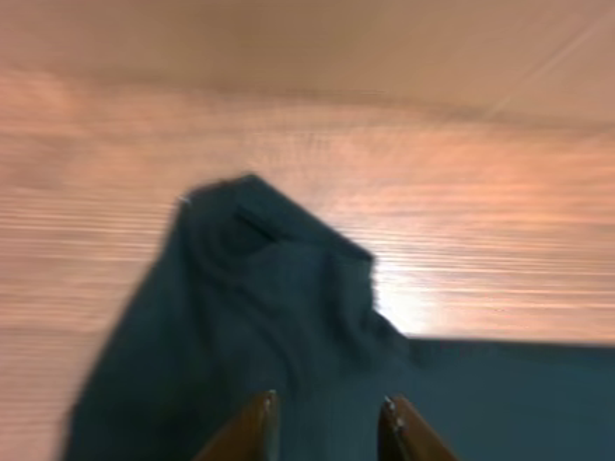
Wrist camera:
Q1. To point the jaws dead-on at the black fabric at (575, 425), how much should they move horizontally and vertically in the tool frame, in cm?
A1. right 17.0 cm, down 17.6 cm

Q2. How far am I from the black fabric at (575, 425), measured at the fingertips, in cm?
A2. 29.3 cm

